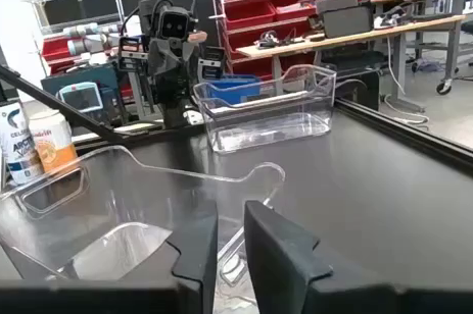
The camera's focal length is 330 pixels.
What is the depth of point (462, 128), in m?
2.27
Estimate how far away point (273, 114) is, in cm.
65.3
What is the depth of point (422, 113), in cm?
266.0
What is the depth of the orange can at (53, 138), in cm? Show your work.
Real size ≈ 6.4 cm
Opposite edges: (36, 144), (71, 132)
Apparent size = sqrt((71 - 36)^2 + (144 - 132)^2) = 37 px
Distance = focal length * real size / apparent size = 330 * 6.4 / 37 = 57.1 cm
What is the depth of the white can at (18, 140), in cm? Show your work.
Real size ≈ 5.7 cm
Opposite edges: (1, 147), (30, 136)
Apparent size = sqrt((30 - 1)^2 + (147 - 136)^2) = 31 px
Distance = focal length * real size / apparent size = 330 * 5.7 / 31 = 60.7 cm
